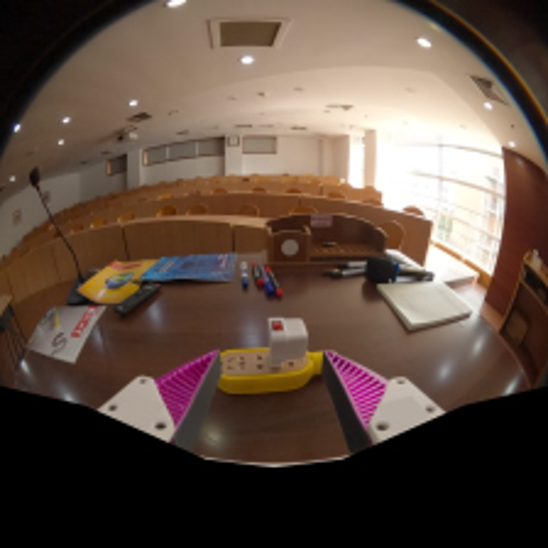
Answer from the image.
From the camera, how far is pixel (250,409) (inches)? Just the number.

9.4

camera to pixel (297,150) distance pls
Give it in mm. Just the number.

6016

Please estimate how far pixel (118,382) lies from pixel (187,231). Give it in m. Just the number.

2.049

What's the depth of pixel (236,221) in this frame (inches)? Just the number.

76.6

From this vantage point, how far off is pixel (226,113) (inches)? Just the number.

127.2

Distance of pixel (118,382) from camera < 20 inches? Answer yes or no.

Yes.

